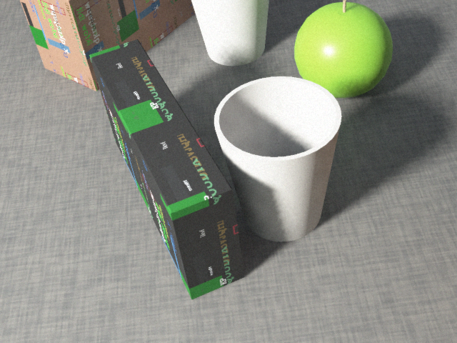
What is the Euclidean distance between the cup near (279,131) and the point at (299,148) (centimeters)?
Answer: 1.9 cm
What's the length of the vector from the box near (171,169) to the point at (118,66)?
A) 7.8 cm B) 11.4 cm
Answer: B)
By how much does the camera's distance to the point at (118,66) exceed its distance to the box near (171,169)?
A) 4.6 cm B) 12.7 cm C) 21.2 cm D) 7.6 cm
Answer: D)
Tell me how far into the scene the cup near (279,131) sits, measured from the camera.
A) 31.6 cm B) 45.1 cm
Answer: B)
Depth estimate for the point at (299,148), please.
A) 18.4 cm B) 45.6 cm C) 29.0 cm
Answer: B)
